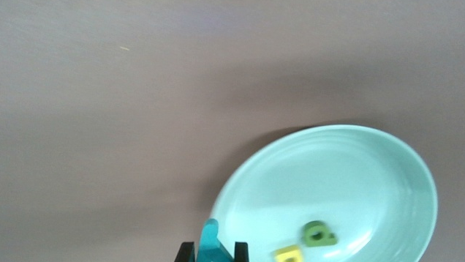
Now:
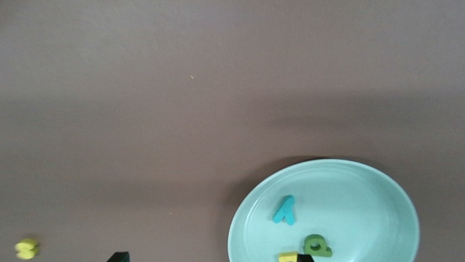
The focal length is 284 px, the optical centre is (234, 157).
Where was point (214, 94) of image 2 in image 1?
[158, 68]
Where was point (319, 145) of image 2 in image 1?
[302, 112]
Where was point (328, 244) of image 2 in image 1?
[331, 229]
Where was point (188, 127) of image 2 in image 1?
[133, 116]
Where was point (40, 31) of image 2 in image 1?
out of view
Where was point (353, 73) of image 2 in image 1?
[330, 12]
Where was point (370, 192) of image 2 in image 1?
[371, 160]
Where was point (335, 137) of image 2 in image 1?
[321, 98]
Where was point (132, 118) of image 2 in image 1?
[58, 116]
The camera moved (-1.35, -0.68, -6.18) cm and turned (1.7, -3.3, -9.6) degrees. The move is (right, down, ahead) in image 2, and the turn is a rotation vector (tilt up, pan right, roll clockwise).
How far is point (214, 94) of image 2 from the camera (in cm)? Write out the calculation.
Match in image 1: (158, 68)
Lens distortion: small
Corrected for the turn = (158, 68) rotated by (-1.7, 3.3, 9.6) degrees = (191, 68)
Shift in y = 68 - 94 = -26 px
Pixels from centre = 68 - 157 = -89 px
Depth = (focal length × move down - pixels from centre × move ahead) / shift = (284 × (-0.68) - (-89) × (-6.18)) / (-26) = (-193.12 - 550.02) / (-26) = -743.14 / (-26) = 28.6 cm
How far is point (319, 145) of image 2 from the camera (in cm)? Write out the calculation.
Match in image 1: (302, 112)
Lens distortion: small
Corrected for the turn = (302, 112) rotated by (-1.7, 3.3, 9.6) degrees = (325, 133)
Shift in y = 133 - 145 = -12 px
Pixels from centre = 133 - 157 = -24 px
Depth = (focal length × move down - pixels from centre × move ahead) / shift = (284 × (-0.68) - (-24) × (-6.18)) / (-12) = (-193.12 - 148.32) / (-12) = -341.44 / (-12) = 28.5 cm
